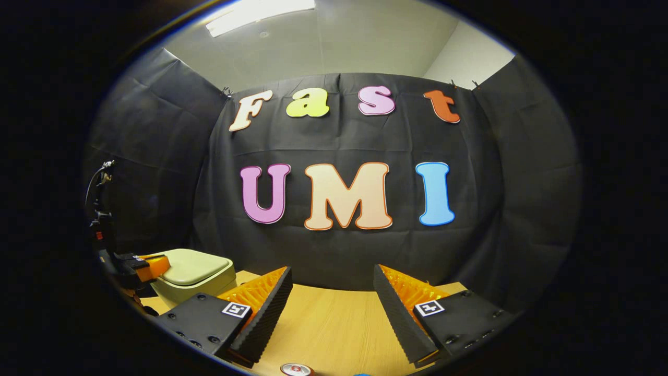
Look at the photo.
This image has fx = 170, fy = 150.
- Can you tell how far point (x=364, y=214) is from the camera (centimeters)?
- 67.0 centimeters
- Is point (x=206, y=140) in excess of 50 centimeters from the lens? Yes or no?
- yes
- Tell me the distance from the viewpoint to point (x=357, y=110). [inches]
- 29.7 inches
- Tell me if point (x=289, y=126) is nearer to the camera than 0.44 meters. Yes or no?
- no
